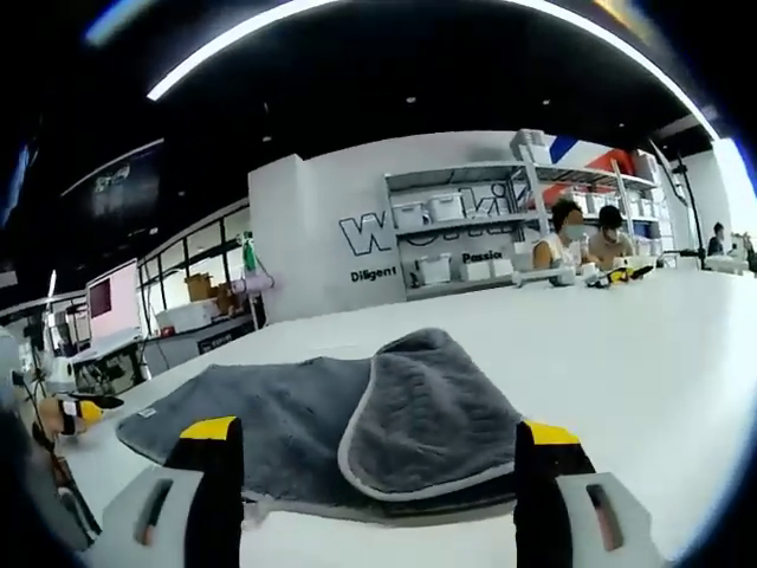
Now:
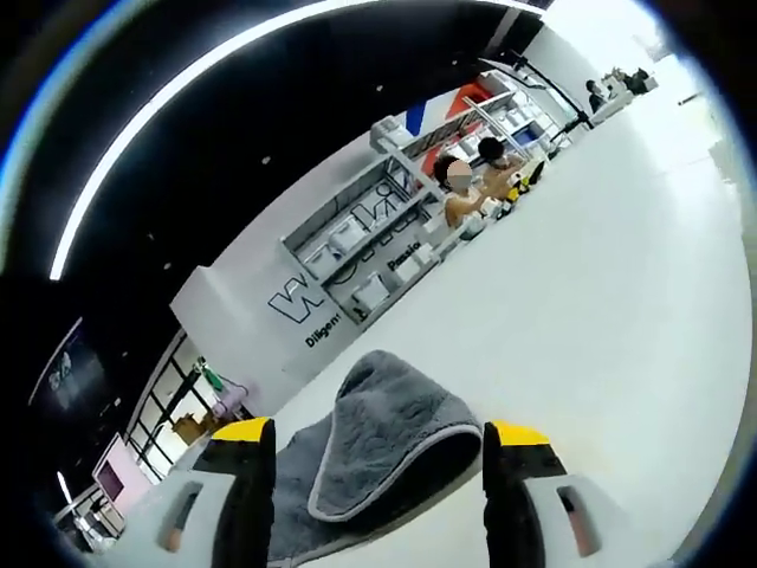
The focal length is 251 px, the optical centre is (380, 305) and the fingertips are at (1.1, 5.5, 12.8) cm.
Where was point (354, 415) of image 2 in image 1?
[403, 381]
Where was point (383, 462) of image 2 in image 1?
[438, 451]
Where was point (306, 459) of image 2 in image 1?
[327, 393]
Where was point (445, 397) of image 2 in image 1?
[518, 420]
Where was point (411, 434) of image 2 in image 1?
[476, 440]
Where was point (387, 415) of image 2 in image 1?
[449, 406]
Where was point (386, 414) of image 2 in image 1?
[448, 404]
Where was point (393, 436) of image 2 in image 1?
[451, 427]
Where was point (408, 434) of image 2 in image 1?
[471, 437]
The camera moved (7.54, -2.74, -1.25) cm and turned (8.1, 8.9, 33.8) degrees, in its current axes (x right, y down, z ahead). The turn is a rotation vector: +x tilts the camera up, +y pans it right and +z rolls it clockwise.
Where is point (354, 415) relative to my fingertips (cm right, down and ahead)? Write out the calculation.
Same point in image 1: (403, 381)
Lens distortion: too large to triangulate
Depth by eye ≈ 28.9 cm
Right of the camera ≈ -3.2 cm
Down from the camera ≈ 13.7 cm
Offset = (right, down, depth) − fingertips = (-3.2, 13.7, 28.9) − (1.1, 5.5, 12.8) = (-4.3, 8.2, 16.1) cm
Would closing now pinch that exact spot? no
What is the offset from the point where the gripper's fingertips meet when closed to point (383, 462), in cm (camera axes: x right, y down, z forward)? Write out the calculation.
Same point in image 1: (438, 451)
Lens distortion: too large to triangulate
Depth by eye ≈ 16.3 cm
Right of the camera ≈ 0.3 cm
Down from the camera ≈ 11.8 cm
Offset = (right, down, depth) − fingertips = (0.3, 11.8, 16.3) − (1.1, 5.5, 12.8) = (-0.8, 6.3, 3.5) cm
Would closing now pinch that exact spot? no
